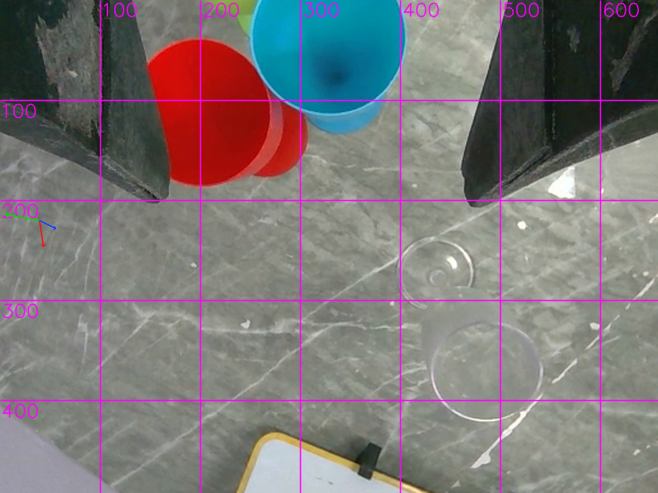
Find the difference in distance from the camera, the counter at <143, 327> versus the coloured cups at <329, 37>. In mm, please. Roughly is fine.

136 mm

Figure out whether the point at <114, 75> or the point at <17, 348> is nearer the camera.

the point at <114, 75>

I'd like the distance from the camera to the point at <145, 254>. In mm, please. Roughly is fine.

471 mm

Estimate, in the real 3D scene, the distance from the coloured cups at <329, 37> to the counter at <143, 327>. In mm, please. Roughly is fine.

324 mm

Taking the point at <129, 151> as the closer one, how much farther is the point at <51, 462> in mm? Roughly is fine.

388 mm

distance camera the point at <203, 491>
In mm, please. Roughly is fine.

513 mm

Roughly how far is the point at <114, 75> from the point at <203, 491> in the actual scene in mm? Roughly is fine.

512 mm

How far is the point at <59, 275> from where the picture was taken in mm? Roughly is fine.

484 mm

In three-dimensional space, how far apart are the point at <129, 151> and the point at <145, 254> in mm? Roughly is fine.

380 mm

